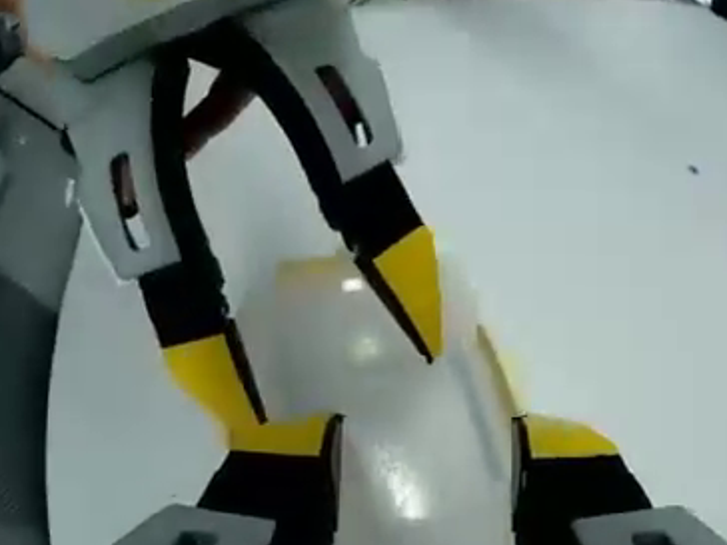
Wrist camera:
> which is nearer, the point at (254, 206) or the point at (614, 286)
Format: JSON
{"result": "point at (614, 286)"}
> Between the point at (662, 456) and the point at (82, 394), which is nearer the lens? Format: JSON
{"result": "point at (662, 456)"}
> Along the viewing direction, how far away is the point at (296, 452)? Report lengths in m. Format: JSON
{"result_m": 0.093}
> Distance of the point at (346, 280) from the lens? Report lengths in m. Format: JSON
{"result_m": 0.286}
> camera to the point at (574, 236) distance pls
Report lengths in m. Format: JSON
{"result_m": 0.283}
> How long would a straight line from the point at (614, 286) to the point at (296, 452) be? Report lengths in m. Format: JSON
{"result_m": 0.249}
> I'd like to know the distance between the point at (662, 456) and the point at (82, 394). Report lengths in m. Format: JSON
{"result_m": 0.382}
